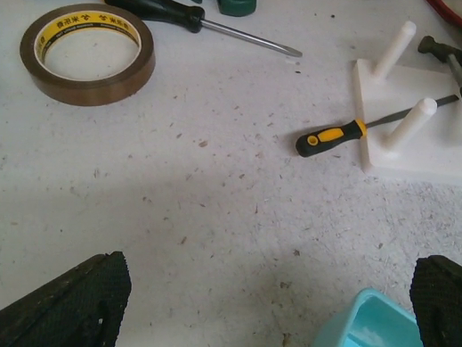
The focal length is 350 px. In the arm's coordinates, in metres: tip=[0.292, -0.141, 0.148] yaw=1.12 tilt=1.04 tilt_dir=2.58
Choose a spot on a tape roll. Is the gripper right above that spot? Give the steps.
Tape roll: at (63, 21)
Going straight down, the gripper lands at: (233, 332)
Error right in the image ~ -0.161 m
Error up in the image ~ 0.227 m
Image right, in the arm's axes = (cos(yaw), sin(yaw)) = (cos(1.12), sin(1.12)) = (0.436, 0.900)
Image up, in the arm's axes = (-sin(yaw), cos(yaw)) = (-0.900, 0.436)
Move = error right * image right + error up * image up = -0.161 * (0.436, 0.900) + 0.227 * (-0.900, 0.436) = (-0.274, -0.046) m
Goal = tip + move = (0.292, -0.141) + (-0.274, -0.046) = (0.018, -0.187) m
Length of the move = sqrt((-0.274)**2 + (-0.046)**2) = 0.278 m
Lined up (within 0.02 m)? 0.278 >= 0.02, so no
